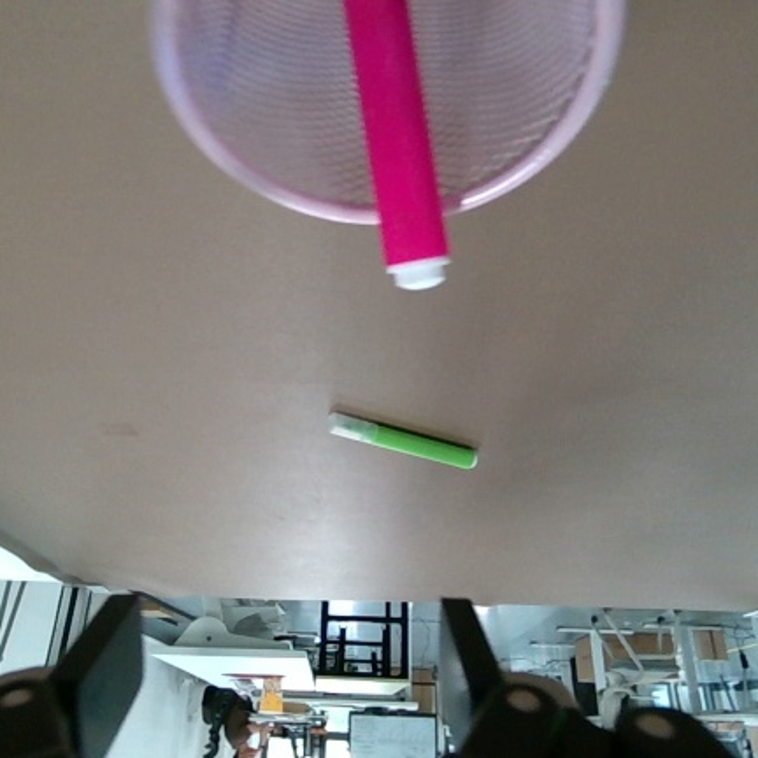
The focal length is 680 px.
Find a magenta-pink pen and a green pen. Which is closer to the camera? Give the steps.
Magenta-pink pen: pixel (397, 132), depth ≈ 14.8 cm
Green pen: pixel (397, 439), depth ≈ 51.1 cm
Depths: 14.8 < 51.1
Closer: magenta-pink pen
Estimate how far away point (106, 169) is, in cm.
28.8
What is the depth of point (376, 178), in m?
0.151
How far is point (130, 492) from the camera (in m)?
0.672
